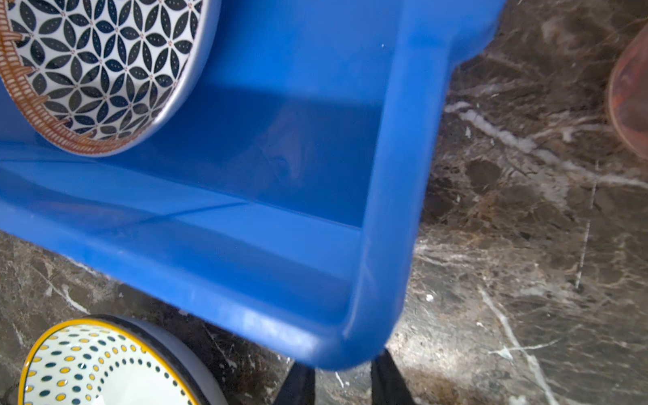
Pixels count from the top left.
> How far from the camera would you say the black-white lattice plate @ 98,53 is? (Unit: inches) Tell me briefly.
In camera coordinates, the black-white lattice plate @ 98,53 has a depth of 8.2 inches.
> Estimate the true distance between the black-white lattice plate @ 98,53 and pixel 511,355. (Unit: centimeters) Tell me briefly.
The straight-line distance between the black-white lattice plate @ 98,53 and pixel 511,355 is 32.4 centimeters.
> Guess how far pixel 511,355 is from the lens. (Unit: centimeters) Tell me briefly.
Measured from the camera, pixel 511,355 is 13.8 centimeters away.
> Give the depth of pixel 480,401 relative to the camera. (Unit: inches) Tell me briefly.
Pixel 480,401 appears at a camera distance of 5.7 inches.
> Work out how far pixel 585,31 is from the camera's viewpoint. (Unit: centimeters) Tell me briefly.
Pixel 585,31 lies at roughly 11.5 centimeters from the camera.
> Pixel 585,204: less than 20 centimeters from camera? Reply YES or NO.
YES
